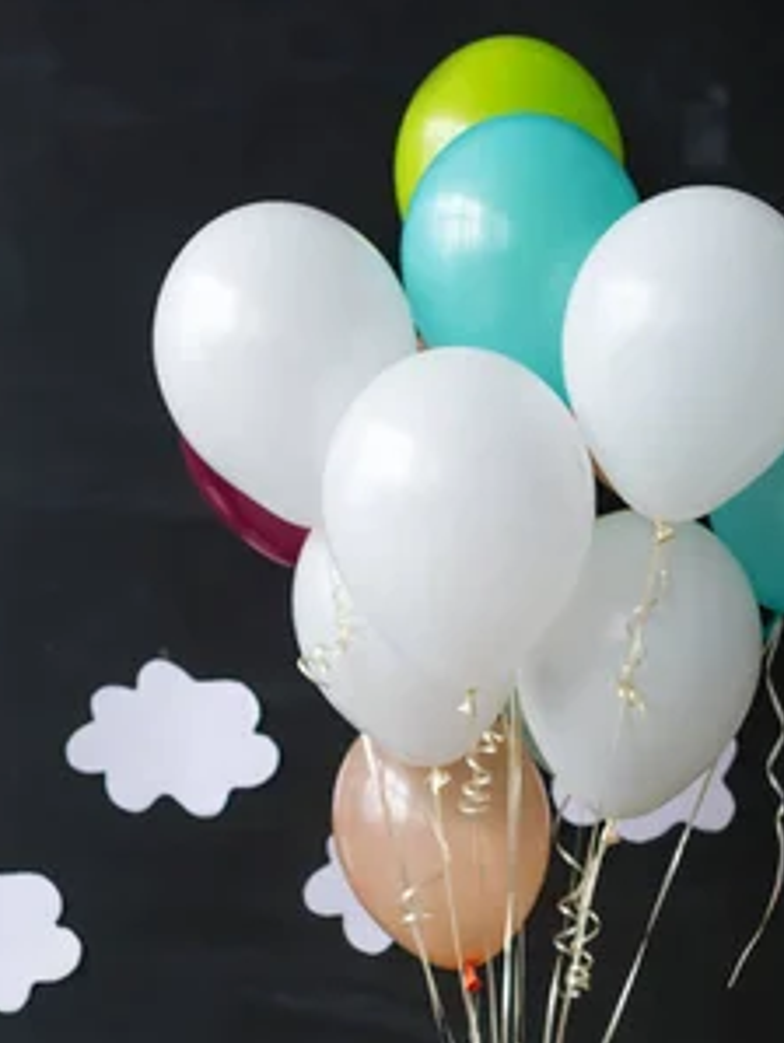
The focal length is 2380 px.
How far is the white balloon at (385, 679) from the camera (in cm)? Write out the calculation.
Endpoints: (294, 571), (480, 737)
Real size ~ 24.4 cm
Size in the image = sqrt((480 - 294)**2 + (737 - 571)**2) = 249 px
Depth = focal length * real size / size in the image = 2380 * 24.4 / 249 = 233.2 cm
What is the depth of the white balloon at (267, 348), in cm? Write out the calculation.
Endpoints: (344, 221), (203, 464)
Real size ~ 26.8 cm
Size in the image = sqrt((344 - 203)**2 + (464 - 221)**2) = 281 px
Depth = focal length * real size / size in the image = 2380 * 26.8 / 281 = 227.0 cm
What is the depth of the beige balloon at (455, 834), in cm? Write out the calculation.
Endpoints: (482, 739), (481, 966)
Real size ~ 24.3 cm
Size in the image = sqrt((482 - 481)**2 + (966 - 739)**2) = 227 px
Depth = focal length * real size / size in the image = 2380 * 24.3 / 227 = 254.8 cm
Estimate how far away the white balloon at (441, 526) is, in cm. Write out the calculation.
Endpoints: (461, 348), (461, 698)
Real size ~ 31.1 cm
Size in the image = 698 - 348 = 350 px
Depth = focal length * real size / size in the image = 2380 * 31.1 / 350 = 211.5 cm
